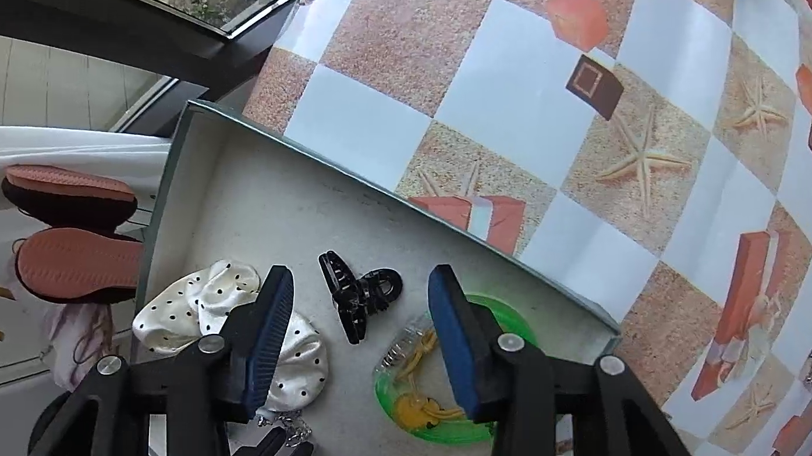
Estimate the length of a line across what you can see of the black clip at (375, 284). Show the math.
Physical size ≈ 3.1 cm
Endpoints: (333, 300), (400, 276)
Size in pixels = √((400 − 333)² + (300 − 276)²) = 71 px
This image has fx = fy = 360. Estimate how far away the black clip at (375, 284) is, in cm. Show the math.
Distance from the camera = focal length × physical size ÷ size in pixels = 360 × 3.1 ÷ 71 = 15.7 cm
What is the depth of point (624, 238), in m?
0.125
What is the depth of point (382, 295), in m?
0.146
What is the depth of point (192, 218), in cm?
19.5
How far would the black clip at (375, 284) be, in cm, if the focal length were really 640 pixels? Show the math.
Distance from the camera = focal length × physical size ÷ size in pixels = 640 × 3.1 ÷ 71 = 27.9 cm
